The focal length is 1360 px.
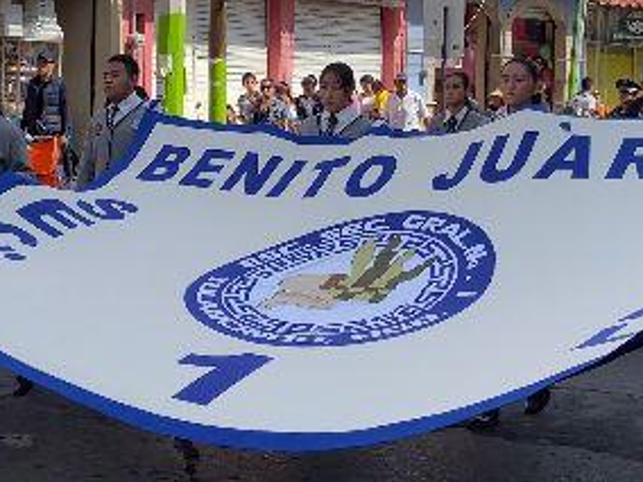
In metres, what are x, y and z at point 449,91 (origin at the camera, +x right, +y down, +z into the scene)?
(0.96, -1.13, 10.28)

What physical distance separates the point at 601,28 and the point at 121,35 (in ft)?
59.2

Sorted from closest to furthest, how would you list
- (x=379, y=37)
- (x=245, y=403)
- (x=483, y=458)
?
(x=245, y=403) < (x=483, y=458) < (x=379, y=37)

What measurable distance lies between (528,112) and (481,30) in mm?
21917

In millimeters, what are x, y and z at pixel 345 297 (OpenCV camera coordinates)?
(102, 246, 6020)

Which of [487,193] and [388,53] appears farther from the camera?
[388,53]

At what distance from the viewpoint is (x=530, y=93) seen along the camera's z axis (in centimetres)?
891

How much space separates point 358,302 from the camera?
5.95 meters

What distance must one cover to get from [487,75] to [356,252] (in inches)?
920

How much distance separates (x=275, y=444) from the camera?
478 centimetres

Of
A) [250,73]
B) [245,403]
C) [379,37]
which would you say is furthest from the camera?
[379,37]

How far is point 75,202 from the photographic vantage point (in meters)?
7.17

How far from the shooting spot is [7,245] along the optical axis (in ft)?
21.6

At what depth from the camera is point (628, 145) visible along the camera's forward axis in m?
6.71

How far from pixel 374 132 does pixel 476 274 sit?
1797 millimetres

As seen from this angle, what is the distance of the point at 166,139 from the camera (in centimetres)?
790

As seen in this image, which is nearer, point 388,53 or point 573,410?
point 573,410

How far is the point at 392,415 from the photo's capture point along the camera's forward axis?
4.79 meters

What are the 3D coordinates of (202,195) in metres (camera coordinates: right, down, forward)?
(-0.63, -0.24, 7.24)

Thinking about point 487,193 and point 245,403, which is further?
point 487,193

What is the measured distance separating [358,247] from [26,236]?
5.43ft

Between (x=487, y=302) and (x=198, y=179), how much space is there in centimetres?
225

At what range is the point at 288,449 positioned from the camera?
15.7ft
